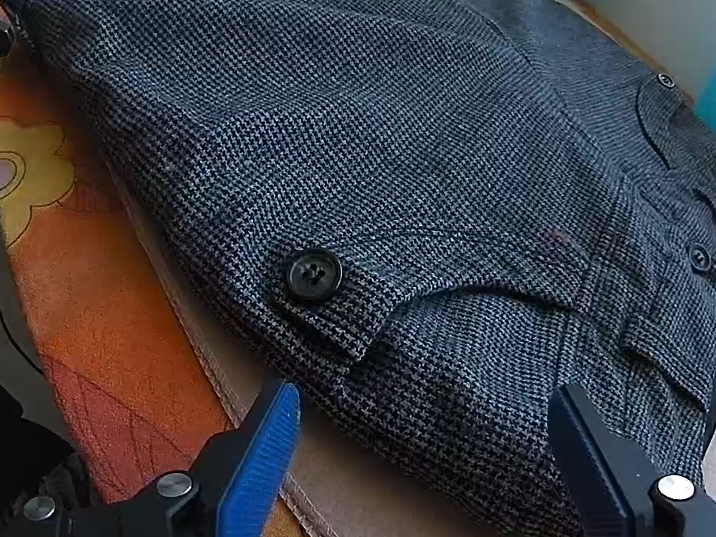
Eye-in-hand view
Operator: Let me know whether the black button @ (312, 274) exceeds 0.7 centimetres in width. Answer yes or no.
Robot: yes
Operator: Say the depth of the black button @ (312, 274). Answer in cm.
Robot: Close to 14 centimetres.
